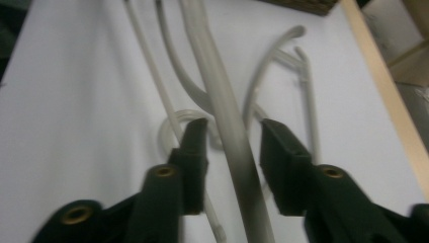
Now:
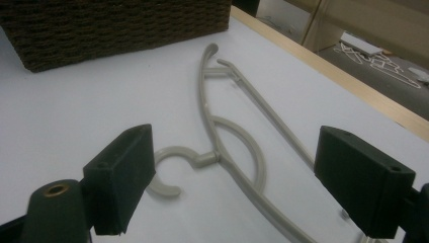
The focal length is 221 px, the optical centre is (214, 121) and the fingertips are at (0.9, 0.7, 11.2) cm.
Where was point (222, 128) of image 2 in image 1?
[257, 121]
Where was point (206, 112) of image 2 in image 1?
[253, 98]
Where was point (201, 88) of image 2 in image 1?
[262, 68]
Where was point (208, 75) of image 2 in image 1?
[277, 58]
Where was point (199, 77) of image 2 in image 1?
[267, 55]
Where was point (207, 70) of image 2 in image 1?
[279, 52]
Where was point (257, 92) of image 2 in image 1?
[313, 104]
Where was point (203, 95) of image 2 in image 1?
[260, 77]
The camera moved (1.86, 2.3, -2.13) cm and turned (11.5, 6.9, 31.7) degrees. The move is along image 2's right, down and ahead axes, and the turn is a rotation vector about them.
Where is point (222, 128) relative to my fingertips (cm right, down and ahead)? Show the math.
Match in image 1: (257, 121)
Lens distortion: small
Without the rotation = (257, 121) rotated by (-11.5, -6.9, -31.7) degrees = (237, 148)
Shift in y = 148 - 128 = 20 px
Pixels from centre = 148 - 121 = 27 px
Depth = (focal length * move down - pixels from centre * move ahead) / shift = (221 * 2.3 - 27 * (-2.13)) / 20 = (508.3 - (-57.51)) / 20 = 565.81 / 20 = 28.3 cm
Right of the camera = (x - centre x) * depth / focal length = (222 - 214) * 28.3 / 221 = 1.0 cm
Down from the camera = (y - centre y) * depth / focal length = (128 - 121) * 28.3 / 221 = 0.9 cm
Offset = (right, down, depth) - fingertips = (1.0, 0.9, 28.3) - (0.9, 0.7, 11.2) = (0.1, 0.2, 17.1) cm
Between the fingers? no
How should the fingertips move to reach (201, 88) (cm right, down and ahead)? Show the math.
Match in image 1: (262, 68)
Lens distortion: small
Without the rotation = (262, 68) rotated by (-11.5, -6.9, -31.7) degrees = (213, 102)
Shift in y = 102 - 88 = 14 px
Pixels from centre = 102 - 121 = -19 px
Depth = (focal length * move down - pixels from centre * move ahead) / shift = (221 * 2.3 - (-19) * (-2.13)) / 14 = (508.3 - 40.47) / 14 = 467.83 / 14 = 33.4 cm
Right of the camera ≈ -1.8 cm
Down from the camera ≈ -5.0 cm
Offset = (right, down, depth) - fingertips = (-1.8, -5.0, 33.4) - (0.9, 0.7, 11.2) = (-2.7, -5.7, 22.2) cm
Between the fingers? no
